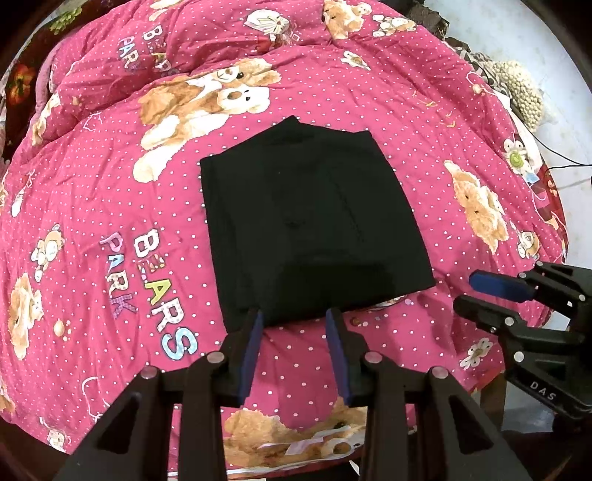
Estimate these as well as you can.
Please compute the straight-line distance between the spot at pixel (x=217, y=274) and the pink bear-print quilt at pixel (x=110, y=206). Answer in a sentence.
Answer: A straight line from the spot at pixel (x=217, y=274) to the pink bear-print quilt at pixel (x=110, y=206) would be 0.186 m long.
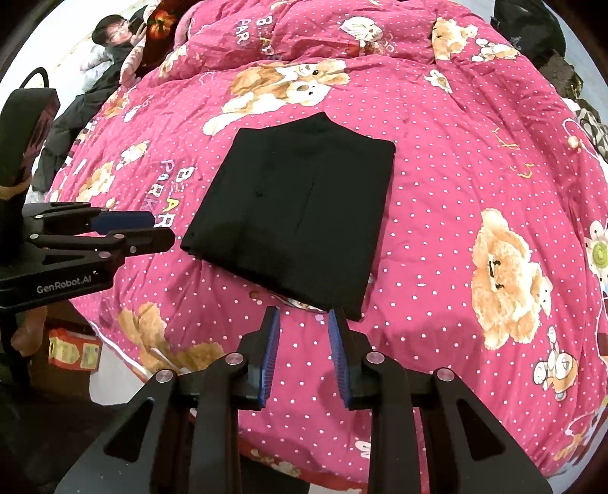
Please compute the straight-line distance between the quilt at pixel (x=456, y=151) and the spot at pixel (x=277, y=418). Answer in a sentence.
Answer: A straight line from the quilt at pixel (x=456, y=151) to the spot at pixel (x=277, y=418) would be 0.373 m long.
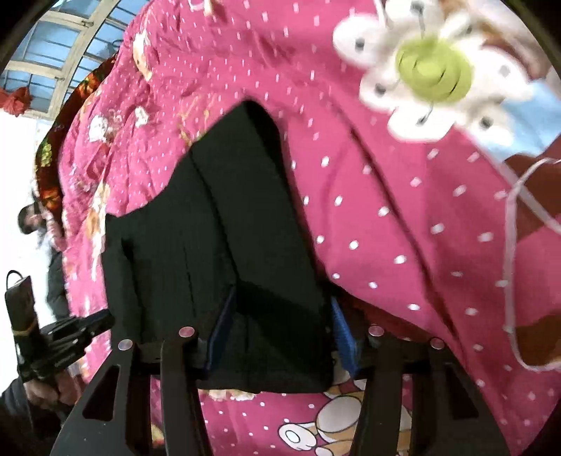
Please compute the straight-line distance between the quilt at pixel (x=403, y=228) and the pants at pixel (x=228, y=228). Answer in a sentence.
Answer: A straight line from the quilt at pixel (x=403, y=228) to the pants at pixel (x=228, y=228) would be 0.095 m long.
